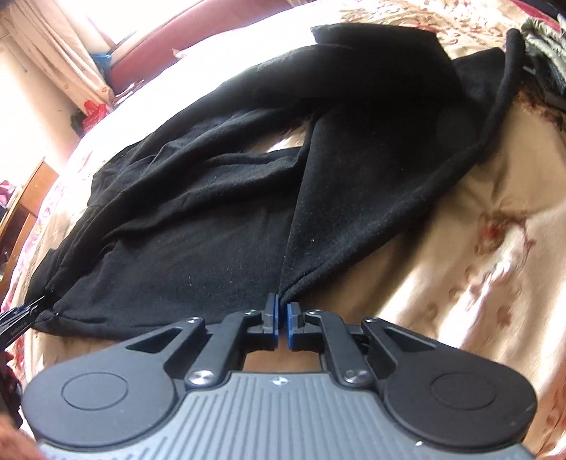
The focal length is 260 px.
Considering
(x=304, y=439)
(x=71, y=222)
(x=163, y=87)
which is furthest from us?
(x=163, y=87)

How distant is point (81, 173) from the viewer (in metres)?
0.612

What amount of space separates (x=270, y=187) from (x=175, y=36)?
2094 mm

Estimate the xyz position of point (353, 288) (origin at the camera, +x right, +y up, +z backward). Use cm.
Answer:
(4.1, -2.8, -14.2)

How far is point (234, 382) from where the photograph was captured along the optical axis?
0.178ft

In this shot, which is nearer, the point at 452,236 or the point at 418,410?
the point at 418,410

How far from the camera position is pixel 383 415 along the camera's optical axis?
42 millimetres

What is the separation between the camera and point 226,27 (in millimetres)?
1430

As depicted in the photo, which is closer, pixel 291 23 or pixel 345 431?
pixel 345 431

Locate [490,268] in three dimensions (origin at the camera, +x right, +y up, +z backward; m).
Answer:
(0.129, -0.018, -0.123)

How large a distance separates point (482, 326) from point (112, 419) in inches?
6.29

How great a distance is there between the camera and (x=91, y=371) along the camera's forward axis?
0.156ft

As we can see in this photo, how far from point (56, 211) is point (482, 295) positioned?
0.834 metres

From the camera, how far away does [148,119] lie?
22.52 inches

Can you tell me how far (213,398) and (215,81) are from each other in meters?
0.597

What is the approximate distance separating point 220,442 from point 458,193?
7.45 inches

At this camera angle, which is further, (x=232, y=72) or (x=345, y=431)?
(x=232, y=72)

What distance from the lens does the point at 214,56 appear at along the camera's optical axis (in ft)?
2.291

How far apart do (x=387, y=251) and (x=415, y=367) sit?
0.095 metres

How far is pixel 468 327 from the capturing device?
110 millimetres

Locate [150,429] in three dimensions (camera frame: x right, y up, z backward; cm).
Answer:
(-2.5, -3.7, -3.6)

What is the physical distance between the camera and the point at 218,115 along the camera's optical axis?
30.9cm

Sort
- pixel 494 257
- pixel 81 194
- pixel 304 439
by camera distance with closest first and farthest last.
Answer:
pixel 304 439
pixel 494 257
pixel 81 194
